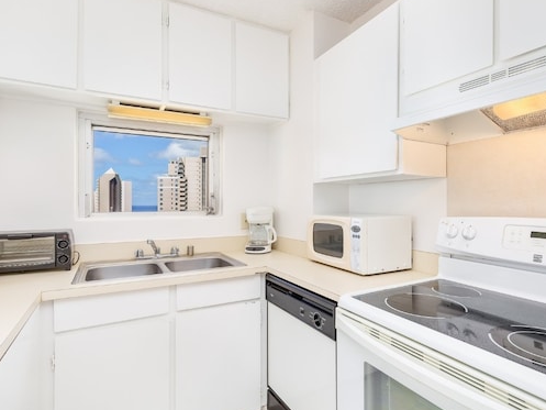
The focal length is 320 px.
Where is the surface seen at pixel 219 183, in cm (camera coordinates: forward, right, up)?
(248, -41, 17)

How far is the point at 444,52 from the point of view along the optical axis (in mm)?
1191

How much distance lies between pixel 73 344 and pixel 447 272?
5.62ft

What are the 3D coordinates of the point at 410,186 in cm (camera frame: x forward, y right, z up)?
(173, 75, 10)

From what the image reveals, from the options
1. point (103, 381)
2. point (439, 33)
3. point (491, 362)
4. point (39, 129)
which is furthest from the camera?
point (39, 129)

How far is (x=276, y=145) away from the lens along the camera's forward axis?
2495 millimetres

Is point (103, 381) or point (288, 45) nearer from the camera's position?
point (103, 381)

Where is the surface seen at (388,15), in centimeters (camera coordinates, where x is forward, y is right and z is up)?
(145, 53, 87)

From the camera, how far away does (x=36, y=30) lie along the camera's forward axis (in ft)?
5.27

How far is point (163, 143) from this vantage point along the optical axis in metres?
2.39

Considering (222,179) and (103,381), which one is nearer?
(103,381)

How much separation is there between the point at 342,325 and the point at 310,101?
1.43 metres

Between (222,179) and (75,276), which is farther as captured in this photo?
(222,179)

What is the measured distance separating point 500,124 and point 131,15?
194cm

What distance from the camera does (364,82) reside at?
159cm

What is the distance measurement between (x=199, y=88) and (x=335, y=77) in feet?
2.74

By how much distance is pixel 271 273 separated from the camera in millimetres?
1790

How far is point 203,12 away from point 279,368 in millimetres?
2154

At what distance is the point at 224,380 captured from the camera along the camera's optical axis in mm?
1767

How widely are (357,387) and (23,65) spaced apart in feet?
6.81

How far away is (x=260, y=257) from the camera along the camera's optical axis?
214 centimetres

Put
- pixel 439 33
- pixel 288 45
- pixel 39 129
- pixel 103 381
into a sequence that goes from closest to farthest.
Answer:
1. pixel 439 33
2. pixel 103 381
3. pixel 39 129
4. pixel 288 45

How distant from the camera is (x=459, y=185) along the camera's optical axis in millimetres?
1492
